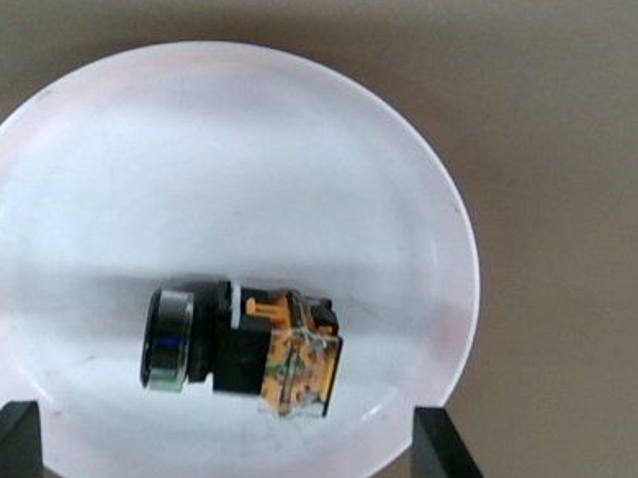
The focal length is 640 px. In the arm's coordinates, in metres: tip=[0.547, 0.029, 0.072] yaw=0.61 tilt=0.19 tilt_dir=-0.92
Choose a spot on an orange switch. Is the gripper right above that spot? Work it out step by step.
Orange switch: at (239, 349)
Spot straight below the gripper: (238, 329)
Offset right in the picture ≈ 0.001 m
Offset up in the picture ≈ -0.008 m
Picture right, in the arm's axes = (cos(yaw), sin(yaw)) = (cos(0.61), sin(0.61)) = (0.820, 0.573)
Picture up, in the arm's axes = (-sin(yaw), cos(yaw)) = (-0.573, 0.820)
Move = offset right × picture right + offset up × picture up = 0.001 × (0.820, 0.573) + (-0.008) × (-0.573, 0.820) = (0.005, -0.006) m
Target = tip + move = (0.547, 0.029) + (0.005, -0.006) = (0.552, 0.023) m
Distance to move = √(0.005² + (-0.006)²) = 0.008 m
Lined up (within 0.02 m)? 0.008 < 0.02, so yes
